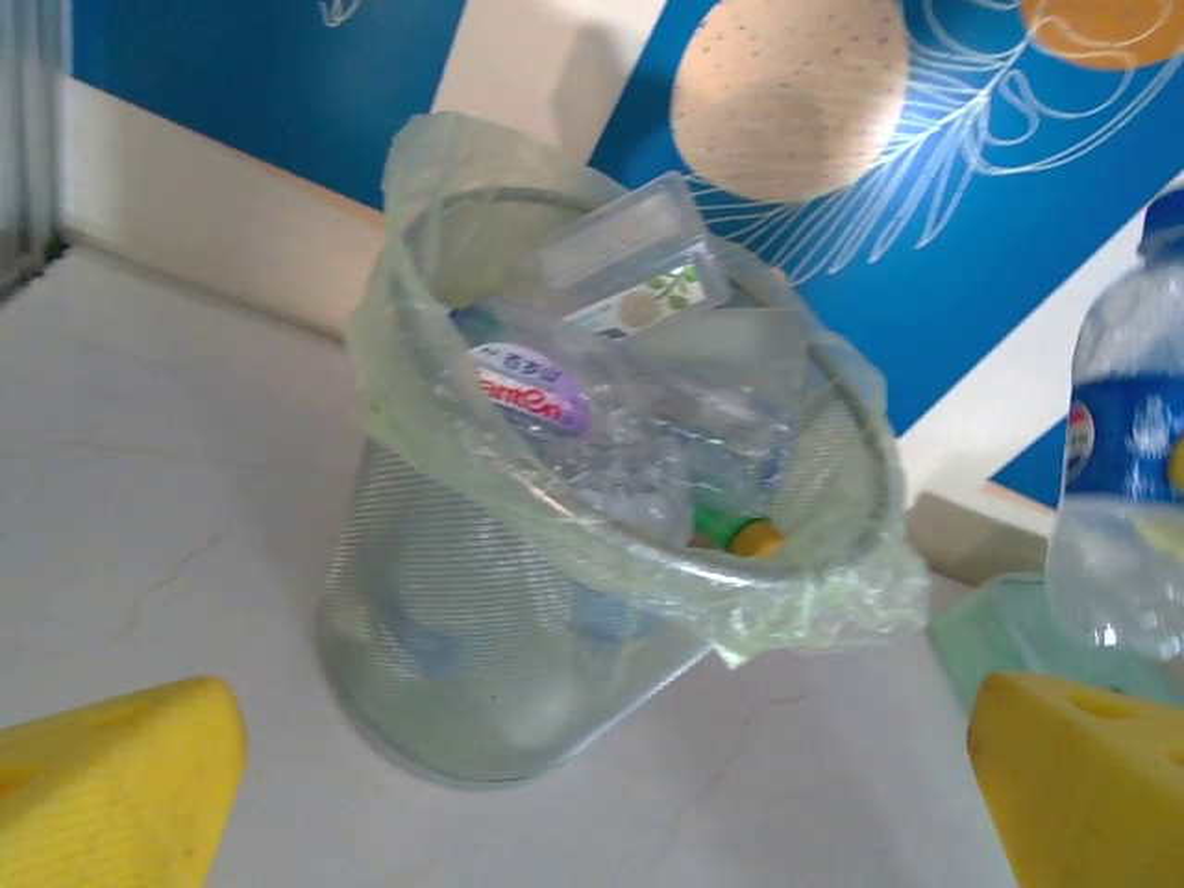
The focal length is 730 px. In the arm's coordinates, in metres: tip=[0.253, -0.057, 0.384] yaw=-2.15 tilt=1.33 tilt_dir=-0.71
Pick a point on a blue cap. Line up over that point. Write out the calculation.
Blue cap: at (1157, 230)
Spot straight below the gripper: below the image
Gap right in the image ≈ 0.179 m
Gap up in the image ≈ 0.184 m
Image right, in the arm's axes = (cos(yaw), sin(yaw)) = (cos(-2.15), sin(-2.15)) = (-0.547, -0.837)
Image up, in the arm's axes = (-sin(yaw), cos(yaw)) = (0.837, -0.547)
Move = gap right × image right + gap up × image up = 0.179 × (-0.547, -0.837) + 0.184 × (0.837, -0.547) = (0.056, -0.250) m
Goal = tip + move = (0.253, -0.057) + (0.056, -0.250) = (0.309, -0.307) m
Distance to move = √(0.056² + (-0.250)²) = 0.256 m
Lined up before the move (within 0.02 m)? 0.256 ≥ 0.02, so no
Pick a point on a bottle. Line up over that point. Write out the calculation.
Bottle: at (1116, 550)
Spot straight below the gripper: below the image
Gap right in the image ≈ 0.185 m
Gap up in the image ≈ 0.101 m
Image right, in the arm's axes = (cos(yaw), sin(yaw)) = (cos(-2.15), sin(-2.15)) = (-0.547, -0.837)
Image up, in the arm's axes = (-sin(yaw), cos(yaw)) = (0.837, -0.547)
Move = gap right × image right + gap up × image up = 0.185 × (-0.547, -0.837) + 0.101 × (0.837, -0.547) = (-0.017, -0.210) m
Goal = tip + move = (0.253, -0.057) + (-0.017, -0.210) = (0.236, -0.267) m
Distance to move = √((-0.017)² + (-0.210)²) = 0.211 m
Lined up before the move (within 0.02 m)? 0.211 ≥ 0.02, so no
